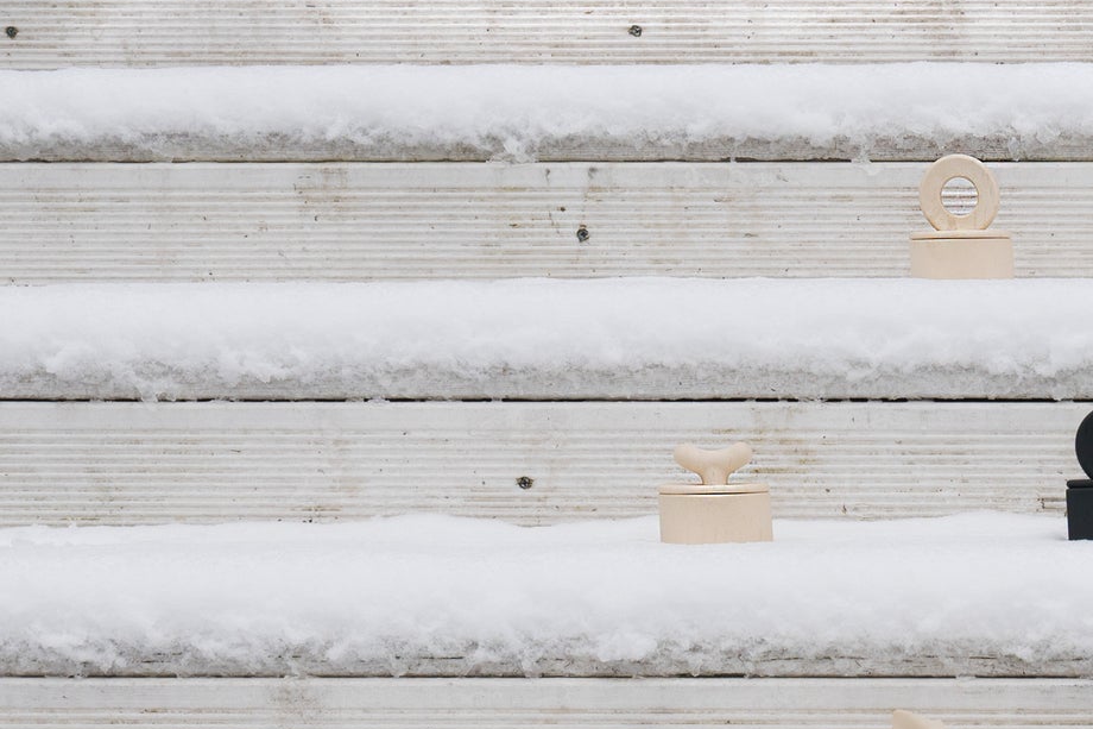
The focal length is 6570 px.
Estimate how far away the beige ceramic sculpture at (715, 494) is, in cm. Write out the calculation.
Edges: (658, 493), (768, 493)
Physical span ≈ 8.4 cm
Span in the image = 768 − 658 = 110 px
Depth = focal length × physical span ÷ span in the image = 6570 × 8.4 ÷ 110 = 501.7 cm
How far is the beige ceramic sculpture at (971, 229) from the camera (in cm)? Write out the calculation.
Edges: (961, 154), (961, 279)
Physical span ≈ 9.9 cm
Span in the image = 279 − 154 = 125 px
Depth = focal length × physical span ÷ span in the image = 6570 × 9.9 ÷ 125 = 520.3 cm
